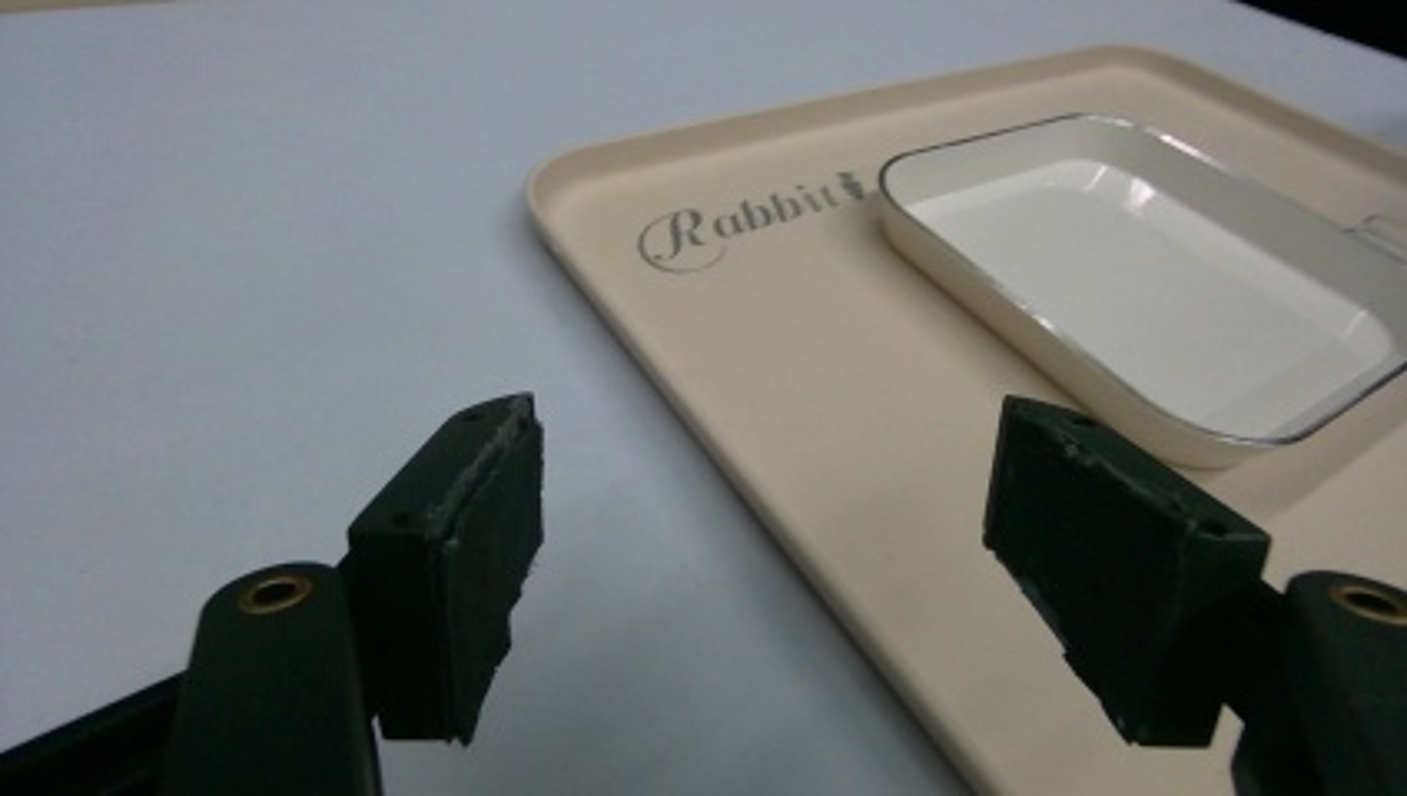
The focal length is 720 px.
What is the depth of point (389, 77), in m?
0.325
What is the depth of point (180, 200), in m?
0.251
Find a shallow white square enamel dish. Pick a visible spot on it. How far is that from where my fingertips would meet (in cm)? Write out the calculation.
Where the fingertips would meet: at (765, 446), depth ≈ 11.4 cm
Shallow white square enamel dish: at (1192, 303), depth ≈ 25.8 cm
Forward = object depth − fingertip depth = 25.8 − 11.4 = 14.4 cm
Right of the fingertips ≈ 16.7 cm
Down from the fingertips ≈ -4.2 cm
Distance = √(forward² + right² + down²) = √(14.4² + 16.7² + (-4.2)²) = 22.4 cm
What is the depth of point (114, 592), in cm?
15.6
